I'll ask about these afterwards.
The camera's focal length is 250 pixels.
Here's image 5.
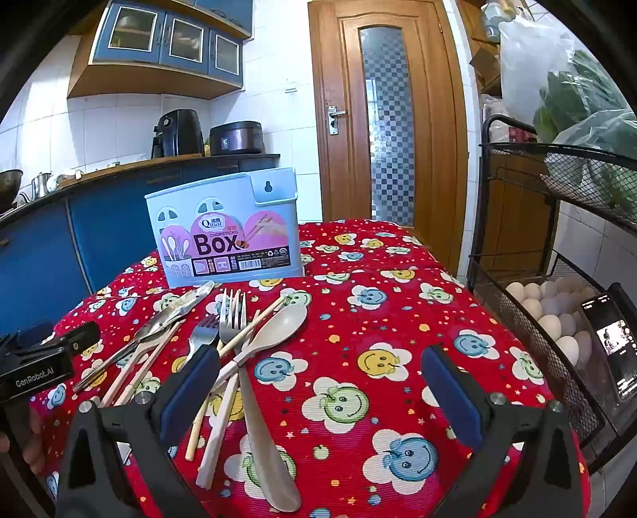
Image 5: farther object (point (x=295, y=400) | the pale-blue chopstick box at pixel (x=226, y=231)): The pale-blue chopstick box at pixel (x=226, y=231).
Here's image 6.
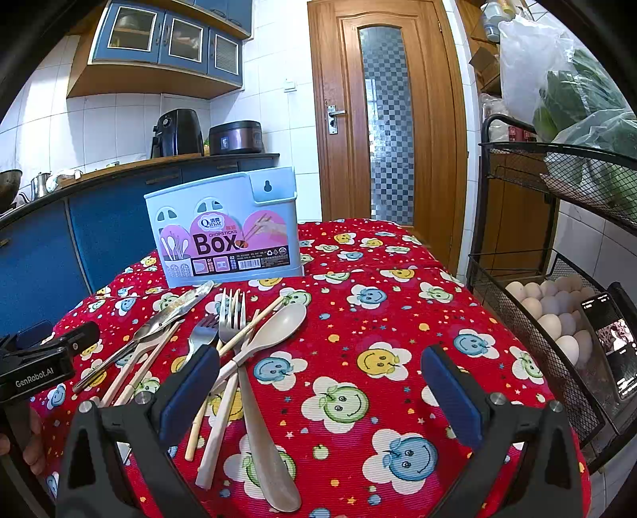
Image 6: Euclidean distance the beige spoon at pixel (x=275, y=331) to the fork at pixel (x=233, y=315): 0.052 meters.
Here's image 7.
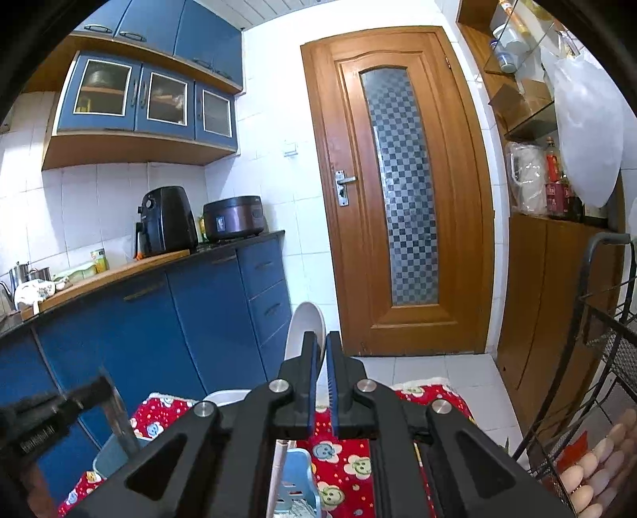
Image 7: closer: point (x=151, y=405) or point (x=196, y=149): Point (x=151, y=405).
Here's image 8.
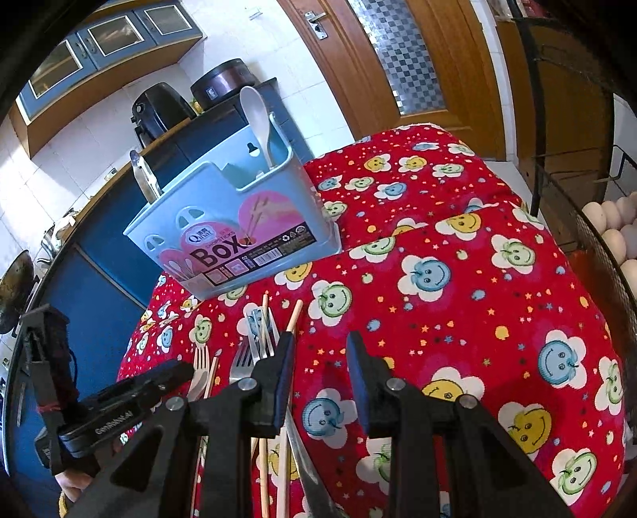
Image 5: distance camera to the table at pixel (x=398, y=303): 0.221 meters.
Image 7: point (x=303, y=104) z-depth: 1.105 meters.
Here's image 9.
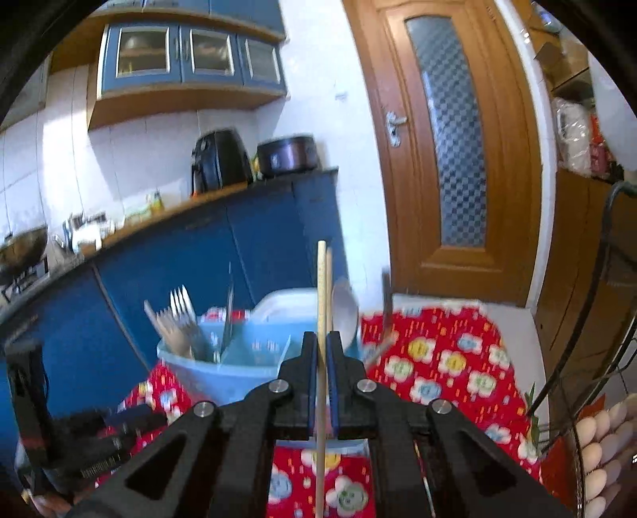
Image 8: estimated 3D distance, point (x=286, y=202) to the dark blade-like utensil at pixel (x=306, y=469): 0.194 meters.
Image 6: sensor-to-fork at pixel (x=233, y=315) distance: 0.218 meters.
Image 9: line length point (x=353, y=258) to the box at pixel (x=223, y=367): 1.419 meters.
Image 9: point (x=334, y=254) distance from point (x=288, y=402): 1.367 meters.
